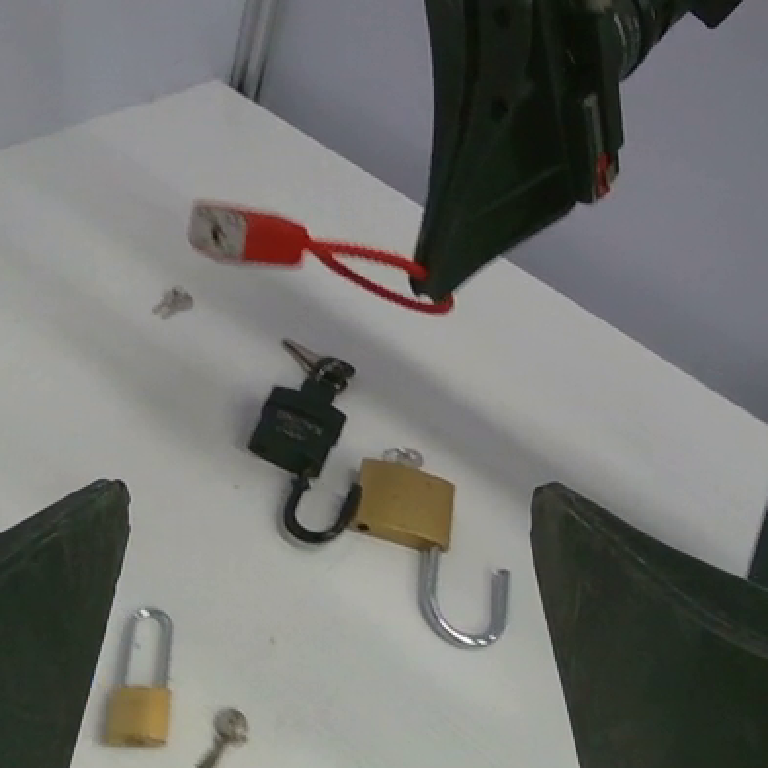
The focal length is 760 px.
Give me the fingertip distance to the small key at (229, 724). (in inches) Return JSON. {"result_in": 11.2}
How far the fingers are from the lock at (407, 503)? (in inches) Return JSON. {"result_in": 13.9}
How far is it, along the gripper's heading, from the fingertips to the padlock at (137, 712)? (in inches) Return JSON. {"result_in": 1.5}
